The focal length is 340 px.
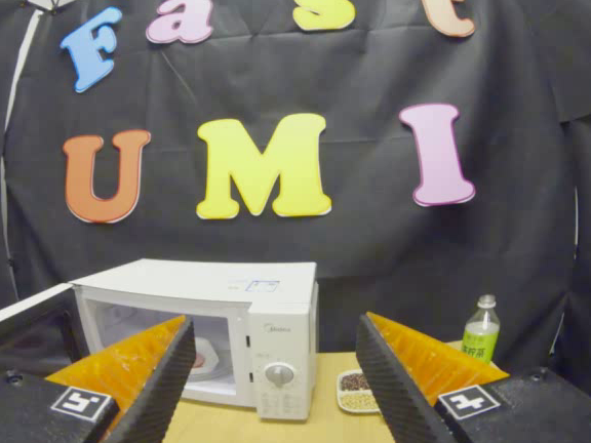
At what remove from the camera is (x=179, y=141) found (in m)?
0.88

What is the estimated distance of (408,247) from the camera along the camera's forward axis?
2.771ft

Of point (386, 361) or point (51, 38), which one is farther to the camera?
point (51, 38)

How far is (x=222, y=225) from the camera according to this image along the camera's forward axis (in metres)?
0.89

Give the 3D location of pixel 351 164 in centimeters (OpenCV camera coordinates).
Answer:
(14.9, -16.7, 85.2)

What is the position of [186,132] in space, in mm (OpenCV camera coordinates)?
(-312, -287, 881)

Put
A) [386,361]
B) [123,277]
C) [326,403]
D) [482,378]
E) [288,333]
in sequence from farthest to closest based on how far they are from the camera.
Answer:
[123,277] > [326,403] > [288,333] > [386,361] > [482,378]

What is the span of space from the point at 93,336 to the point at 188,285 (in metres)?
0.24

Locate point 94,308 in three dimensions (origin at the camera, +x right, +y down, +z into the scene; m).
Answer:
(-0.395, 0.209, 0.558)

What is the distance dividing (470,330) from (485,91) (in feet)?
2.45

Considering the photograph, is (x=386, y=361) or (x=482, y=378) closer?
(x=482, y=378)

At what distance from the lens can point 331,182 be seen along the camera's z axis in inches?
33.86

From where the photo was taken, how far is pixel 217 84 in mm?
865

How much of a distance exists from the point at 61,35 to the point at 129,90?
0.51m

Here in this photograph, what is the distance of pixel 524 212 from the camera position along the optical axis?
2.630 feet

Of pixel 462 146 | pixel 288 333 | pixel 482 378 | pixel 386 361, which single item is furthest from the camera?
pixel 462 146

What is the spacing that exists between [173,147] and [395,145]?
0.62 meters

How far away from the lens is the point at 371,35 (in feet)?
2.72

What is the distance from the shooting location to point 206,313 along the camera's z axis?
0.49m

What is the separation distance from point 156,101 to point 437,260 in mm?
962

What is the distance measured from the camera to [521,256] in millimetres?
804

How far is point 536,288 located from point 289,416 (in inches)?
32.39

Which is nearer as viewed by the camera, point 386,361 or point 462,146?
point 386,361
